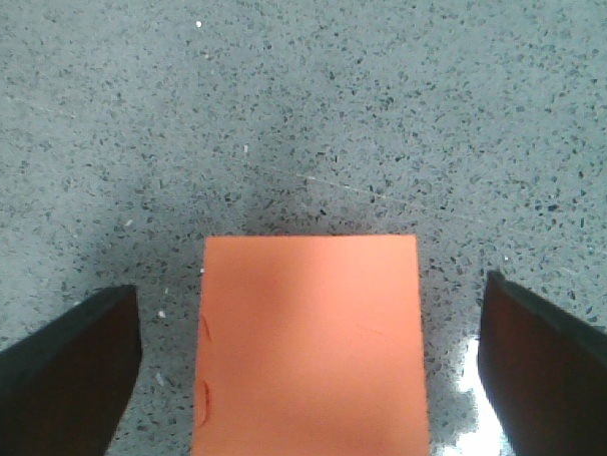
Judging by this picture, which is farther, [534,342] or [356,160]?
[356,160]

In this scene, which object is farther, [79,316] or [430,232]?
[430,232]

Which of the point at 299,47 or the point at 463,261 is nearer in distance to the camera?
the point at 463,261

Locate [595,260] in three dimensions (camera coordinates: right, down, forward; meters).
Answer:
(0.112, 0.012, 0.190)

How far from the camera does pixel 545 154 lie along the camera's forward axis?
201 millimetres

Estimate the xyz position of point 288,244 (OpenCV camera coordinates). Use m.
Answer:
(-0.004, 0.005, 0.141)

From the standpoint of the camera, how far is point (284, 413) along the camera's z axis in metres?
0.131

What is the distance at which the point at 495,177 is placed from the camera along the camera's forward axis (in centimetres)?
20.0

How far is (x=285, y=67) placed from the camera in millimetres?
221

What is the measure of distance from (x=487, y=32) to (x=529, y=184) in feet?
0.237

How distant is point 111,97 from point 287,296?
0.476ft

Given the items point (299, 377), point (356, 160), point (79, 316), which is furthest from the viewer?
point (356, 160)

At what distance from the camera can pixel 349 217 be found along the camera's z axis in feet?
0.663

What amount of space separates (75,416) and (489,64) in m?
0.204

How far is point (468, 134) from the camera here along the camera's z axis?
206 mm

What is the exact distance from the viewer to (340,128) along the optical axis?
211mm

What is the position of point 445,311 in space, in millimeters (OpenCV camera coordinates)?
(54, 32, 191)

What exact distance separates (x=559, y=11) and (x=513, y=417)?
0.640ft

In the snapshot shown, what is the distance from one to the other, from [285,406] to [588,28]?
202 millimetres

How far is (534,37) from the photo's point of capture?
0.213 m

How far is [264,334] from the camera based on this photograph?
0.444 ft

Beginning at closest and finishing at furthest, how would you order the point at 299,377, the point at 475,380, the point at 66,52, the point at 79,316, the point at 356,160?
the point at 79,316
the point at 299,377
the point at 475,380
the point at 356,160
the point at 66,52

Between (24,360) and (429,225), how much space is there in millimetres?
158
